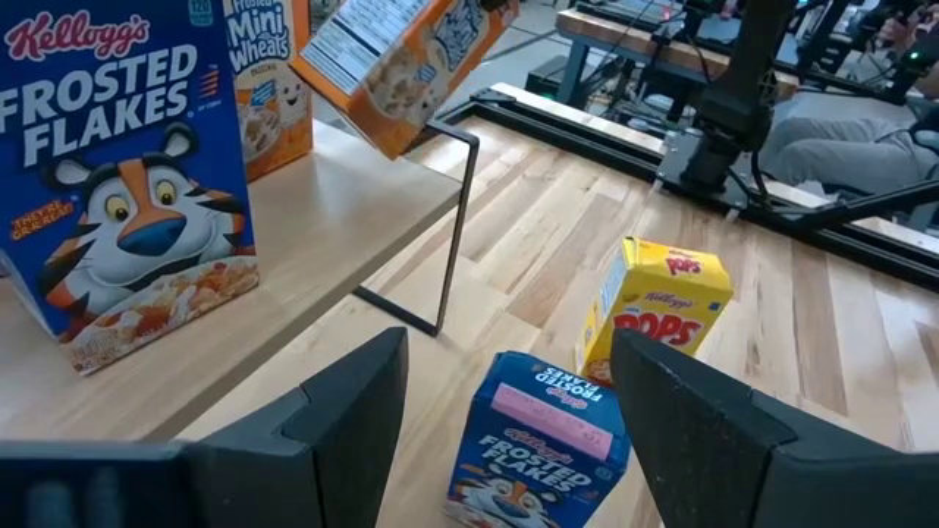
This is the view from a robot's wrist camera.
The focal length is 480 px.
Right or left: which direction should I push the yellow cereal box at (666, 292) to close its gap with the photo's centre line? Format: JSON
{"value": "left"}
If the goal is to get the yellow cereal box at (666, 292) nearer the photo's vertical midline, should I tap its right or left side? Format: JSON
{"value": "right"}
